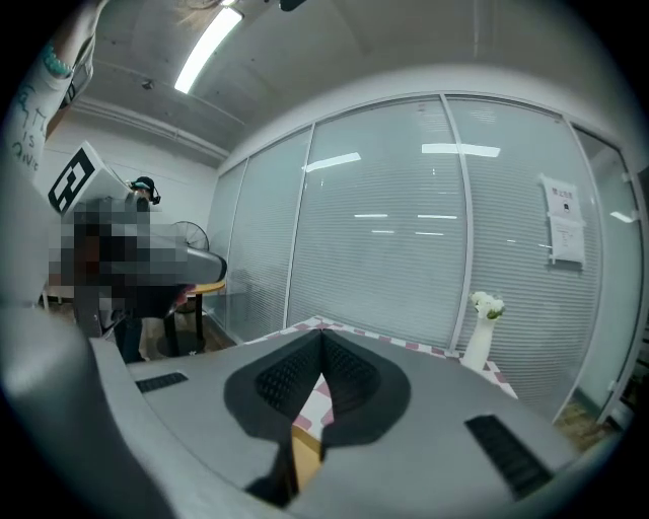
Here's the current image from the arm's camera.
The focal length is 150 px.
### What depth does the camera see pixel 271,181 at in centimeters?
138.1

### What depth does the camera see pixel 408,289 at in centimeters?
72.5

### What depth does the camera see pixel 341,150 at in centimeters?
99.9

### What depth does the camera see pixel 313,271 at in centimeters?
103.5

### What depth does the camera see pixel 393,197 at in centimeters?
79.5

### What depth does the camera see pixel 296,163 at in centimeters?
122.0

